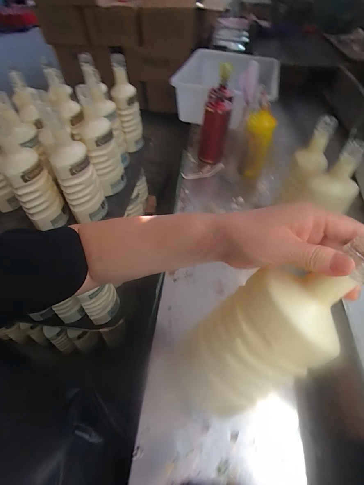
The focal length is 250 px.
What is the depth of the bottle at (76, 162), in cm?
51.9
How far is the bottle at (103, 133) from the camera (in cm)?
58.8
